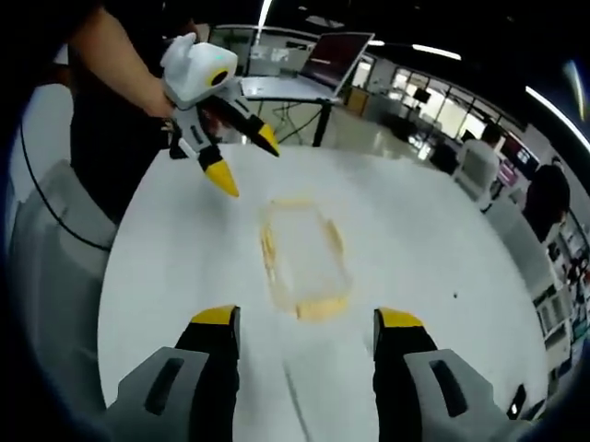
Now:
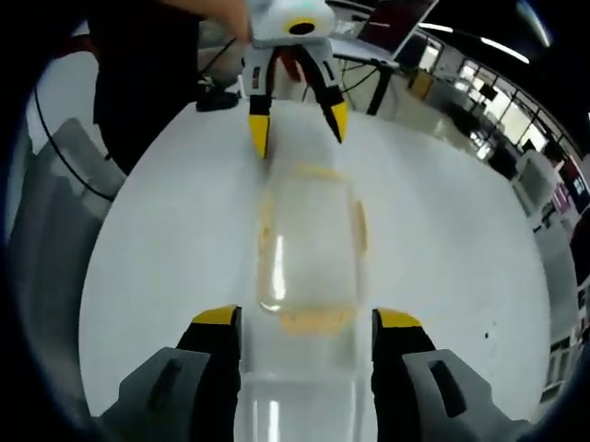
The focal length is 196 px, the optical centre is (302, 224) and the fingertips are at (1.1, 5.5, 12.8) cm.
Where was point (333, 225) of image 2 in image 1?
[314, 240]
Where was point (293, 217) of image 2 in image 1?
[284, 241]
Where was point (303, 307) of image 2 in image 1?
[311, 299]
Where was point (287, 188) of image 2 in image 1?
[275, 218]
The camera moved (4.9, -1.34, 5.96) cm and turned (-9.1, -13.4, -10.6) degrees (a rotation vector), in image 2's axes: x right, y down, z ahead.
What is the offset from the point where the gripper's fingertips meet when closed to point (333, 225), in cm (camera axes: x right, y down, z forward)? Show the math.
In image 1: (314, 240)
Lens distortion: small
With the camera's turn undone = (314, 240) rotated by (9.1, 13.4, 10.6) degrees = (361, 215)
Parallax in x = 361 − 333 = 28 px
Pixels from centre = 361 − 302 = 59 px
Depth = (focal length × move right − pixels from centre × move ahead) / parallax = (196 × 4.9 − 59 × 5.96) / 28 = (960.4 − 351.64) / 28 = 608.76 / 28 = 21.7 cm
Right of the camera = (x − centre x) × depth / focal length = (333 − 302) × 21.7 / 196 = 3.4 cm
Down from the camera = (y − centre y) × depth / focal length = (225 − 224) × 21.7 / 196 = 0.1 cm
Offset = (right, down, depth) − fingertips = (3.4, 0.1, 21.7) − (1.1, 5.5, 12.8) = (2.3, -5.4, 8.9) cm
Would the fingertips close on that exact spot? no
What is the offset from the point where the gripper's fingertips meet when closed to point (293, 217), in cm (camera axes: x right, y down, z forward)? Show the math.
In image 1: (284, 241)
Lens distortion: small
With the camera's turn undone = (284, 241) rotated by (9.1, 13.4, 10.6) degrees = (330, 211)
Parallax in x = 330 − 293 = 37 px
Pixels from centre = 330 − 302 = 28 px
Depth = (focal length × move right − pixels from centre × move ahead) / parallax = (196 × 4.9 − 28 × 5.96) / 37 = (960.4 − 166.88) / 37 = 793.52 / 37 = 21.4 cm
Right of the camera = (x − centre x) × depth / focal length = (293 − 302) × 21.4 / 196 = -1.0 cm
Down from the camera = (y − centre y) × depth / focal length = (217 − 224) × 21.4 / 196 = -0.8 cm
Offset = (right, down, depth) − fingertips = (-1.0, -0.8, 21.4) − (1.1, 5.5, 12.8) = (-2.1, -6.3, 8.6) cm
Would the fingertips close on that exact spot? no
